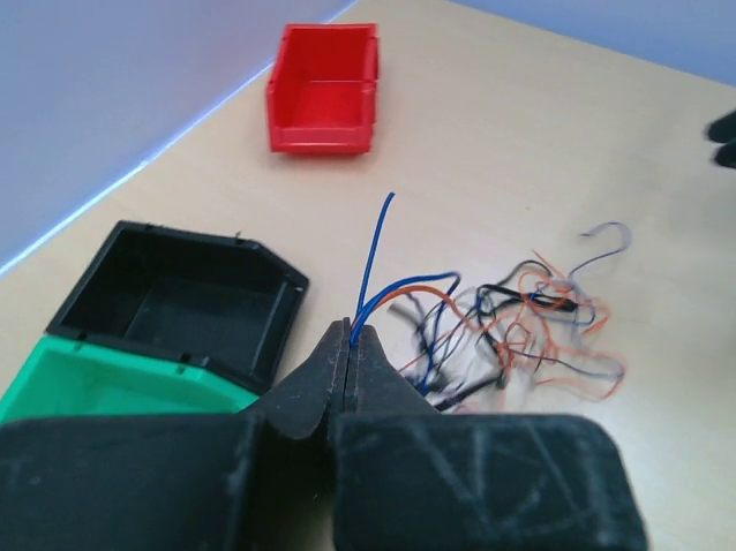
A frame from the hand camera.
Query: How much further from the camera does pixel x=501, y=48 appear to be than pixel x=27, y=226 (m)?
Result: It's 0.170 m deeper.
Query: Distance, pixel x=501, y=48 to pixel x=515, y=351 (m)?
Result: Just about 0.484 m.
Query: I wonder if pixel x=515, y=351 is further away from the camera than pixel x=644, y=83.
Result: Nope.
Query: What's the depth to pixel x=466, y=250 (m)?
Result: Depth: 0.475 m.
